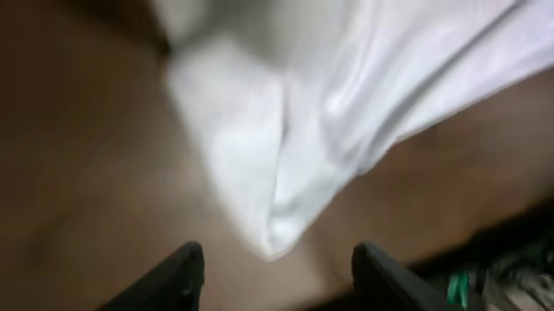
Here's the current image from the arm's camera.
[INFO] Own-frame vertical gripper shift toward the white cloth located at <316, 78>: Up.
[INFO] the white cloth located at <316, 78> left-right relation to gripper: Right.
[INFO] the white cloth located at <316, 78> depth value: 7.4 inches.
